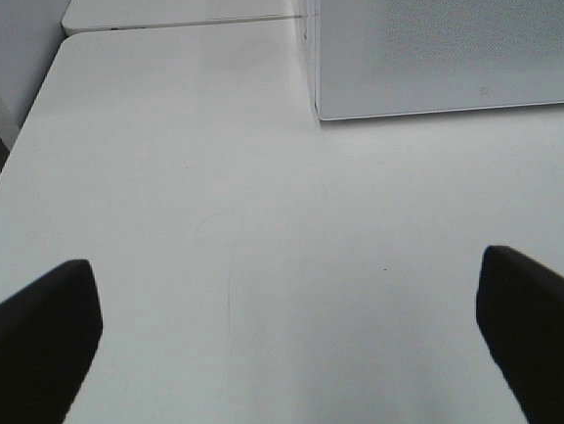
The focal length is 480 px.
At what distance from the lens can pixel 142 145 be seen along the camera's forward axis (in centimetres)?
52.9

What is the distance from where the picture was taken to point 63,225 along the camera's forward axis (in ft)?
1.52

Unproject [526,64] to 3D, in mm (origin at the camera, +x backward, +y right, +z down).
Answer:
(-463, 238, -144)

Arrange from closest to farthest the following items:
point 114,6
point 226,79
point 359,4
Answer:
point 359,4, point 226,79, point 114,6

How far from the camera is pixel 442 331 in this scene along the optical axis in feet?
1.21

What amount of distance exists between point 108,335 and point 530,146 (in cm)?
42.8

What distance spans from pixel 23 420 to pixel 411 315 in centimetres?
32.5

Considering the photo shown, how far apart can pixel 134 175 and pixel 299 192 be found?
0.17 meters

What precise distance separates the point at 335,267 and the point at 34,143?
1.218ft

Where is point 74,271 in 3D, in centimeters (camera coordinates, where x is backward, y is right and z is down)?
(-11.0, -4.6, 1.3)

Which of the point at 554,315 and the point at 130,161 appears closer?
the point at 554,315

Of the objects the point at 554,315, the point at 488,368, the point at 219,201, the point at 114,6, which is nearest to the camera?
the point at 554,315

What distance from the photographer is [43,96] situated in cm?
60.3

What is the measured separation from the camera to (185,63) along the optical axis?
2.067 feet

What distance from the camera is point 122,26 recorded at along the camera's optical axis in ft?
2.32

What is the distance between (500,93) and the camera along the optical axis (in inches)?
19.34

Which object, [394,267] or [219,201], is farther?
[219,201]

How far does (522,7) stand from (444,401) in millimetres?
333

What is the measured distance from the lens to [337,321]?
0.38 meters

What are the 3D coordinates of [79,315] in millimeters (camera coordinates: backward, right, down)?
(-112, -45, 23)

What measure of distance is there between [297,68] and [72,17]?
0.38m

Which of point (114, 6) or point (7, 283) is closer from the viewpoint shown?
point (7, 283)

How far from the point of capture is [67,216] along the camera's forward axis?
47.0 centimetres
